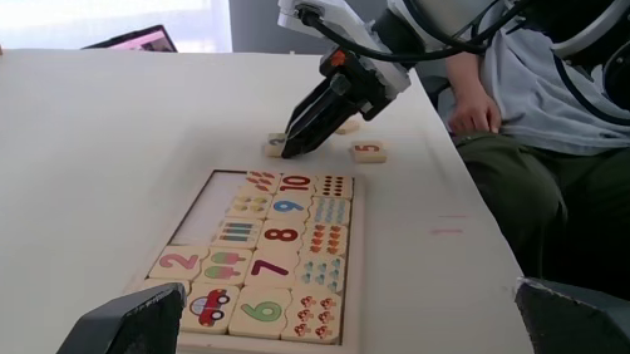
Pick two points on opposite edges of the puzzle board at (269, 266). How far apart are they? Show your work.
Actual span: about 12.4 cm
Edges: (151, 260), (362, 271)
Apparent span = sqrt((362 - 151)^2 + (271 - 260)^2) = 211 px
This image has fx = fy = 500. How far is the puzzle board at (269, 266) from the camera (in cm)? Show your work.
Depth = focal length * actual span / apparent span = 500 * 12.4 / 211 = 29.4 cm
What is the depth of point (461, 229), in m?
0.332
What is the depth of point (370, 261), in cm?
29.9
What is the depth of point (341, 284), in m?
0.272
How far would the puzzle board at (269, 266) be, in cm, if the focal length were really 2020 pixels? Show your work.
Depth = focal length * actual span / apparent span = 2020 * 12.4 / 211 = 118.7 cm
